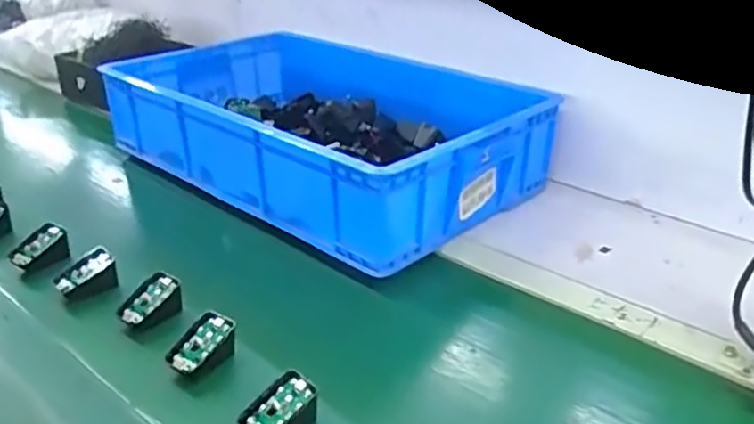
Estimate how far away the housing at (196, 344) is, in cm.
69.0
